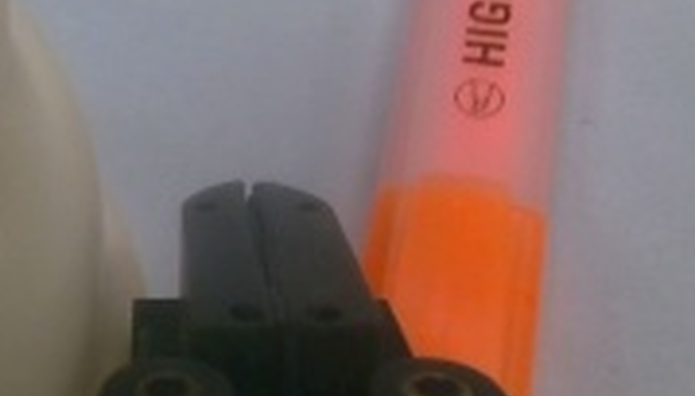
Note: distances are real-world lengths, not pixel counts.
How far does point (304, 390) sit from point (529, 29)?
3.23 inches

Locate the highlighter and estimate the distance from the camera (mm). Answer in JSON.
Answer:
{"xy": [495, 102], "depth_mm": 132}

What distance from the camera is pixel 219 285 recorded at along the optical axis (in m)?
0.08

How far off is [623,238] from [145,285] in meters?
0.07

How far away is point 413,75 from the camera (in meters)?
0.14

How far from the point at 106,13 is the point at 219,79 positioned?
2.8cm

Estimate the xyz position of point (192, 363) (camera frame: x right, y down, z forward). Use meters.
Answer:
(-0.014, 0.014, 0.072)

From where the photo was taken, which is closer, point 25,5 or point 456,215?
point 456,215

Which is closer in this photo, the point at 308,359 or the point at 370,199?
the point at 308,359

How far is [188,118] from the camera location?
0.476 ft

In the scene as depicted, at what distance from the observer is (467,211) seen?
12.2cm

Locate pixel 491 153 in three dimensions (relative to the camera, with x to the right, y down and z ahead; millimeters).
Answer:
(20, -6, 127)

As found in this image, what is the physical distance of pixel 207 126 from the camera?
0.474 ft

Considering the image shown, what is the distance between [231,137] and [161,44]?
1.00 inches

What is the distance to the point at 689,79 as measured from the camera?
5.98 inches

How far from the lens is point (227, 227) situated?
0.09 metres

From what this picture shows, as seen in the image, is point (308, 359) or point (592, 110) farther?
point (592, 110)

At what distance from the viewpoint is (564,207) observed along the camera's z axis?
139mm
